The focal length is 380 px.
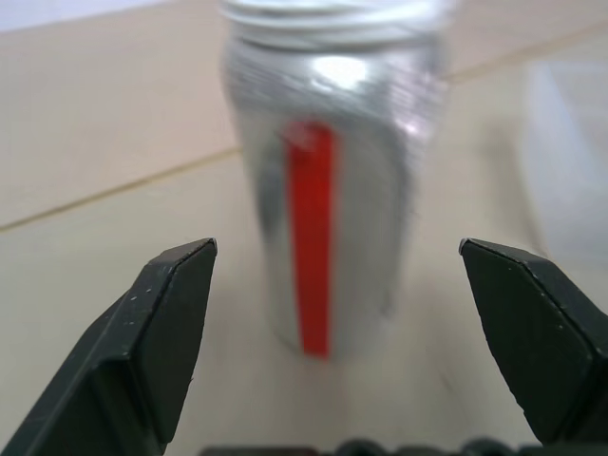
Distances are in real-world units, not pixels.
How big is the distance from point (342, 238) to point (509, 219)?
0.344 feet

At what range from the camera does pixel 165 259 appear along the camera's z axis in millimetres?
80

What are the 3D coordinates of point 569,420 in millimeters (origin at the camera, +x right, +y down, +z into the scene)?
(46, 33, 64)

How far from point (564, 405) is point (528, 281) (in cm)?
2.2

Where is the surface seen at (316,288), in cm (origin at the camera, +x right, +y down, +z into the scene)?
(0.3, 1.6, 10.2)

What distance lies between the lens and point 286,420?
10.9cm

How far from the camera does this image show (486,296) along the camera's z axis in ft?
0.298

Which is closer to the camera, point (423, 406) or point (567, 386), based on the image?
point (567, 386)

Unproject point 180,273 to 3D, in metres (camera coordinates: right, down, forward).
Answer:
(-0.025, 0.009, 0.076)

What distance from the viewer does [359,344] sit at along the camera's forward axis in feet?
0.382

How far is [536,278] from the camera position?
7.2cm

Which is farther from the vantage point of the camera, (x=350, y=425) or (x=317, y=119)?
(x=350, y=425)

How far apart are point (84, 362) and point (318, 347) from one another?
7.1 centimetres

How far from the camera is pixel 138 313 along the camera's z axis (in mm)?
65

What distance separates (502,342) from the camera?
0.270ft

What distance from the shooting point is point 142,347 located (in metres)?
0.060

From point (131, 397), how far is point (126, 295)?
0.018 m

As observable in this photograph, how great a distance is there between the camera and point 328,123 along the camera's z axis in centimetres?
6.7

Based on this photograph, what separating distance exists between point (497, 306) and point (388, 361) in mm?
43

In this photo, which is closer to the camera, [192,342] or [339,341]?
[192,342]

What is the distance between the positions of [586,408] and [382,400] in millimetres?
59
